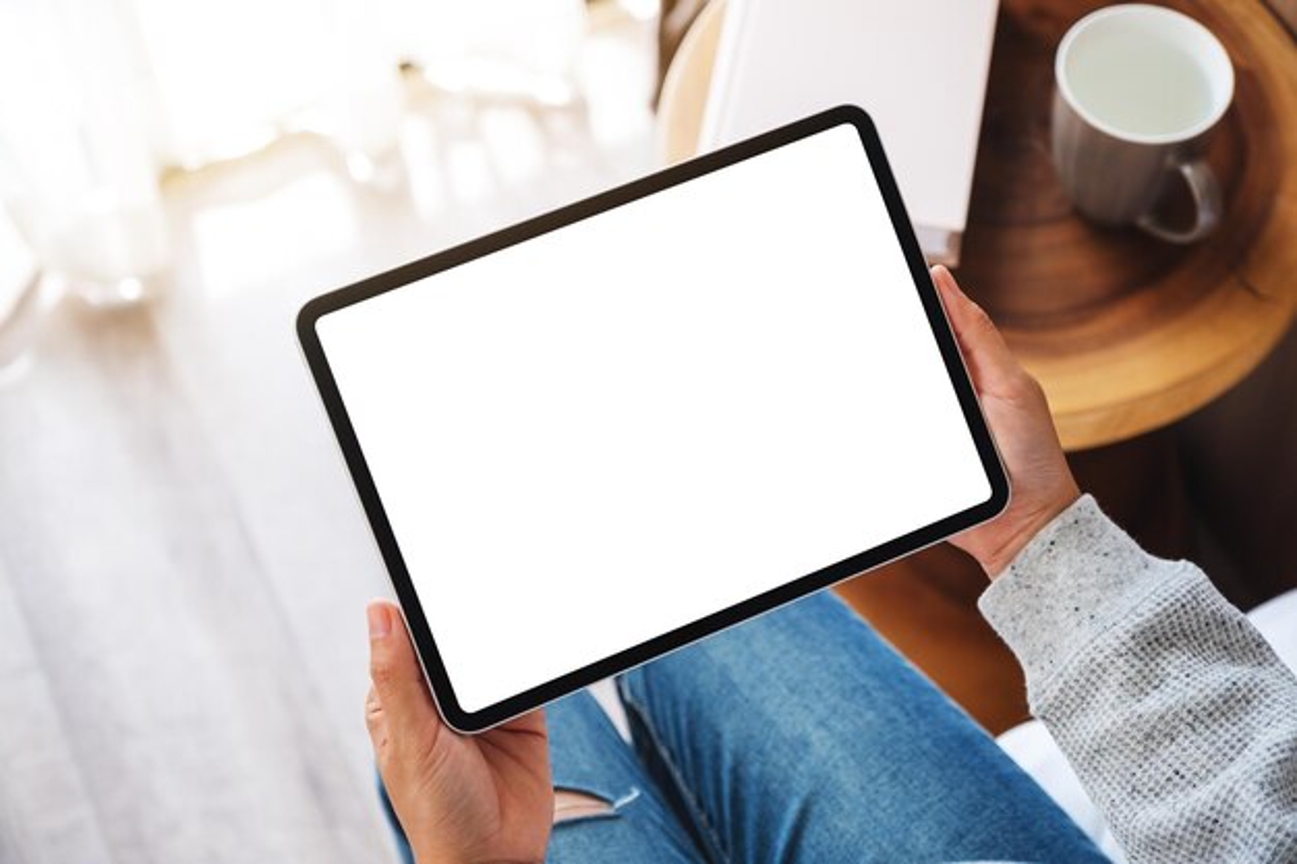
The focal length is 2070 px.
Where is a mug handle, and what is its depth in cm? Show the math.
Position in the image: (1200, 206)
Opposite edges: (1167, 241), (1211, 168)
Size in pixels = sqrt((1211 - 1167)^2 + (241 - 168)^2) = 85 px
True size ≈ 3.9 cm
Distance = focal length * true size / size in pixels = 2070 * 3.9 / 85 = 95.0 cm
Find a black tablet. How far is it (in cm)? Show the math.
Position in the image: (653, 413)
Opposite edges: (373, 531), (939, 301)
Size in pixels = sqrt((939 - 373)^2 + (531 - 301)^2) = 611 px
True size ≈ 25.3 cm
Distance = focal length * true size / size in pixels = 2070 * 25.3 / 611 = 85.7 cm
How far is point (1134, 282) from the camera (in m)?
1.002
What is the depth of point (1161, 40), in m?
0.990
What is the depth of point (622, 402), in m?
0.858
